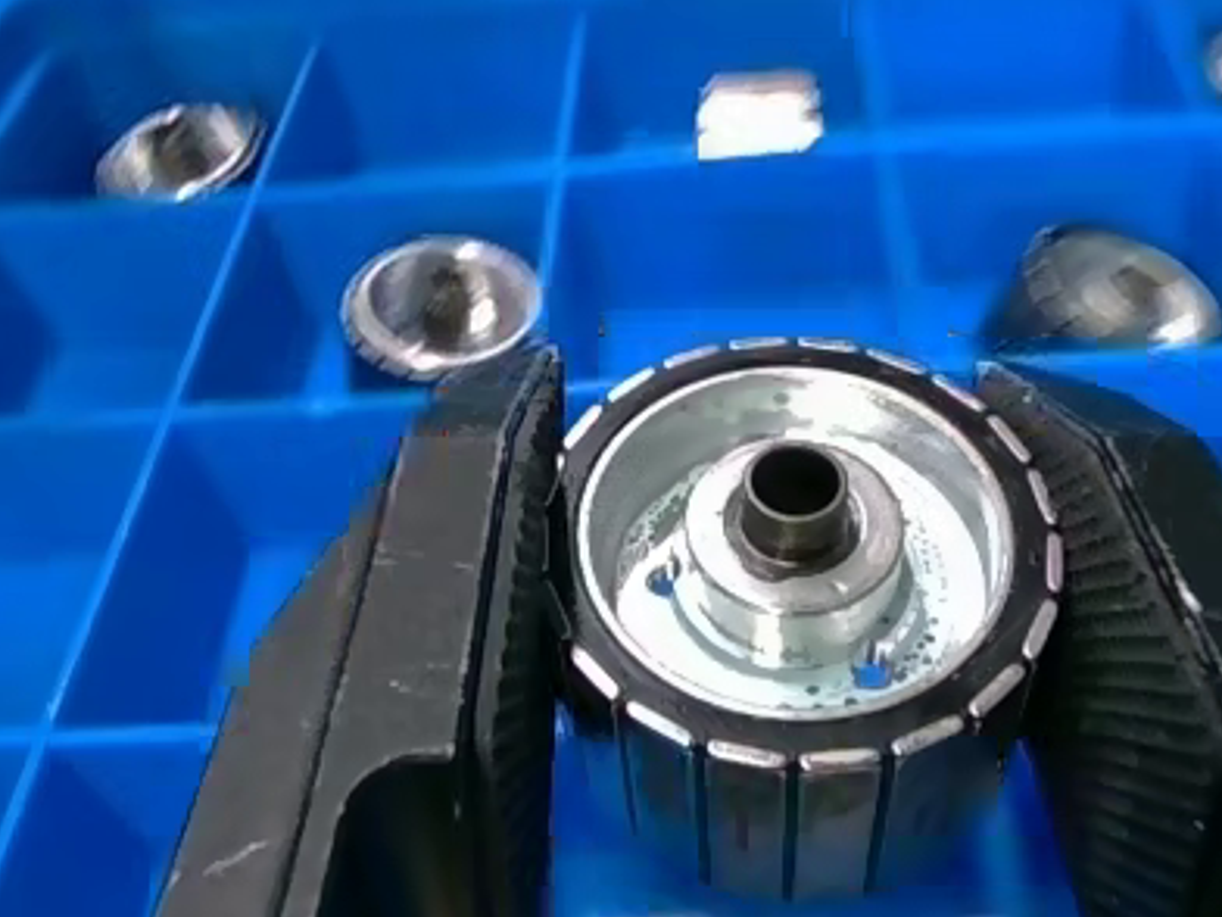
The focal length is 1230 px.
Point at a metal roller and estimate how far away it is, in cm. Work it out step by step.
Pixel: (812, 575)
Edges: (808, 341), (808, 896)
Size in pixels = 896 - 341 = 555 px
True size ≈ 3.8 cm
Distance from the camera = focal length * true size / size in pixels = 1230 * 3.8 / 555 = 8.4 cm
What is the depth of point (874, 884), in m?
0.08
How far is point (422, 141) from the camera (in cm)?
22.3
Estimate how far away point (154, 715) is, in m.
0.14
